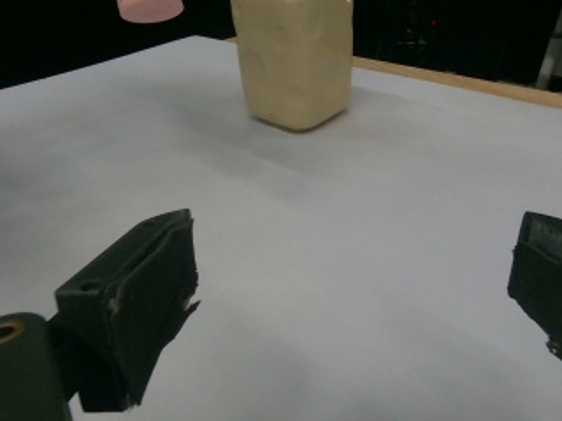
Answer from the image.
cup visible?
yep
What distance separates point (290, 367) from the camera? Round it.
17 cm
